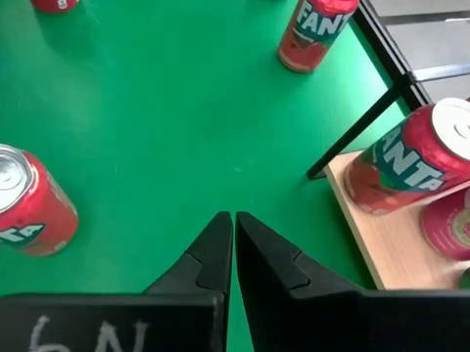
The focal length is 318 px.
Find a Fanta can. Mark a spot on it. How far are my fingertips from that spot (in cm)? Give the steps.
Where the fingertips would meet: pixel (240, 227), depth ≈ 10.9 cm
Fanta can: pixel (427, 152), depth ≈ 23.1 cm
Forward = object depth − fingertip depth = 23.1 − 10.9 = 12.2 cm
Right of the fingertips ≈ 15.0 cm
Down from the fingertips ≈ -3.4 cm
Distance = √(forward² + right² + down²) = √(12.2² + 15.0² + (-3.4)²) = 19.6 cm
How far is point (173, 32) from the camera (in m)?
0.450
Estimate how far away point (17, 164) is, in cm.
22.0
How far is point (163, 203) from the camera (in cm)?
34.9
